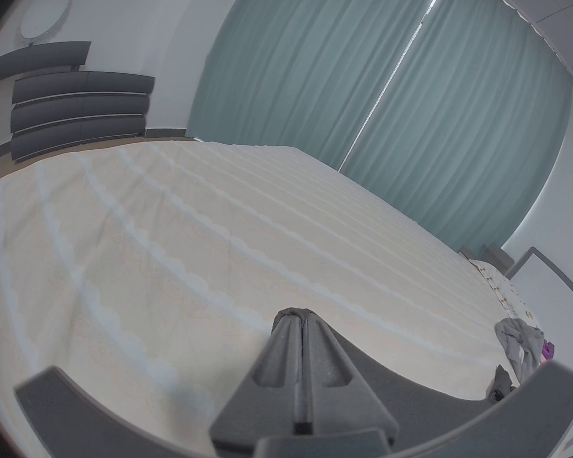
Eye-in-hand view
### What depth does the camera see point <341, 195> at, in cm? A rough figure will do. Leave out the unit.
61

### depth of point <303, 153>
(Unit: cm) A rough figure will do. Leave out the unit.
102

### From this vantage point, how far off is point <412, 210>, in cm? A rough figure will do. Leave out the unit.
120

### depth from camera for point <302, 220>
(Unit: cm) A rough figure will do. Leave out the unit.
33

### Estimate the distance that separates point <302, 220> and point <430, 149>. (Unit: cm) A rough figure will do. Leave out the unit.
131

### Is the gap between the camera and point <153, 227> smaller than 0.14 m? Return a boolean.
False

